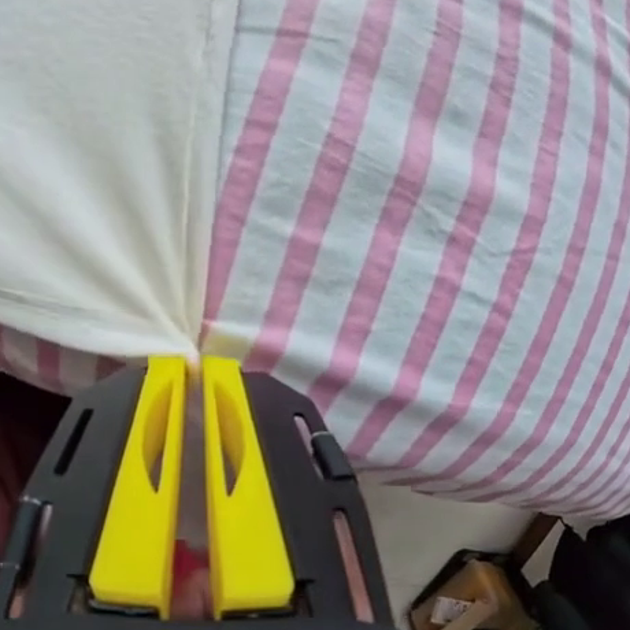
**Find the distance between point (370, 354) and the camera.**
~17.1 cm

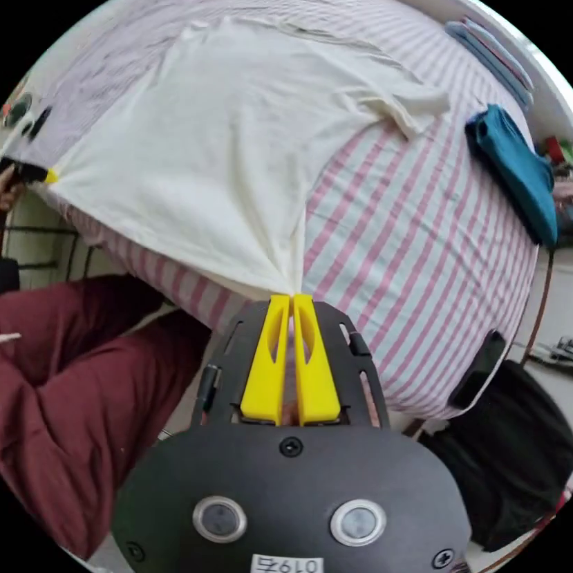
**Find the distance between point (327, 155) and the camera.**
~21.3 cm

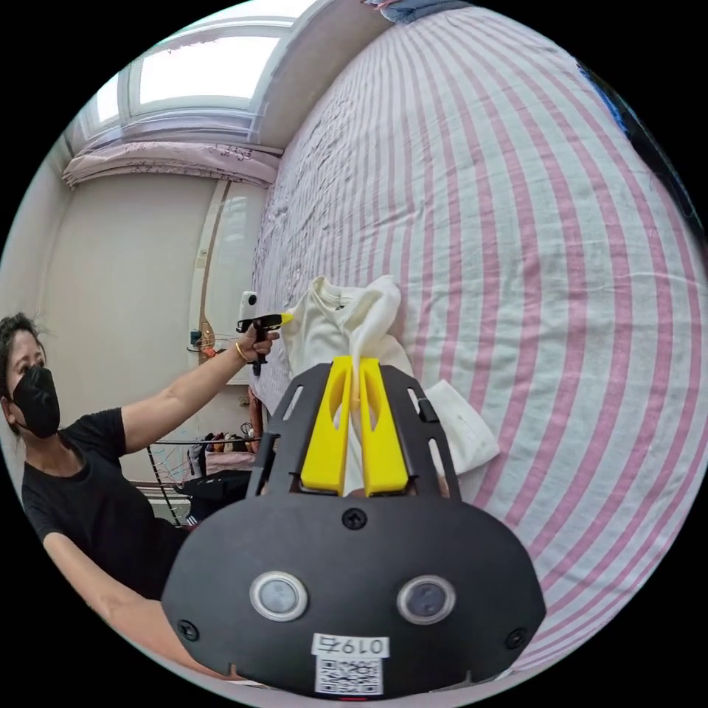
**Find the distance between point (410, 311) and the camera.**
~21.9 cm

